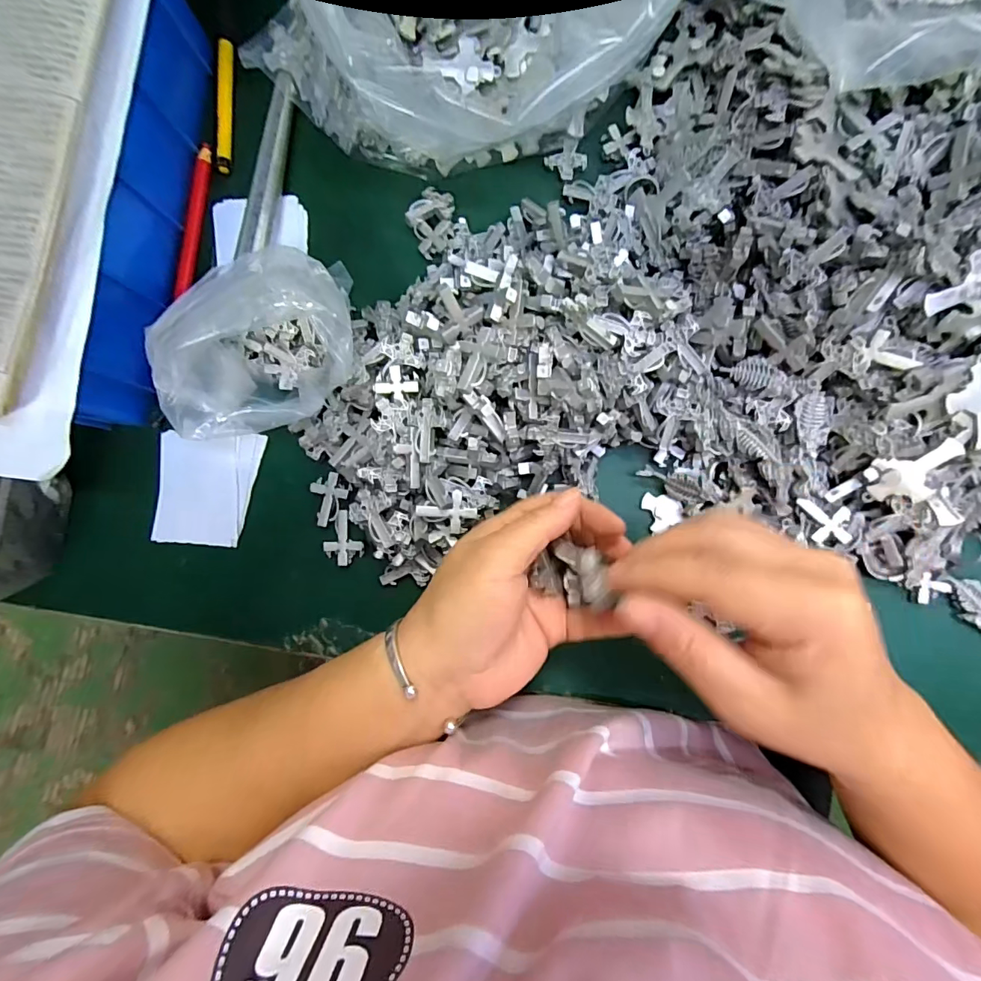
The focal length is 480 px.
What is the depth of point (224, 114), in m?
0.32
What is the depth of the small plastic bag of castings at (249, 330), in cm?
26.8
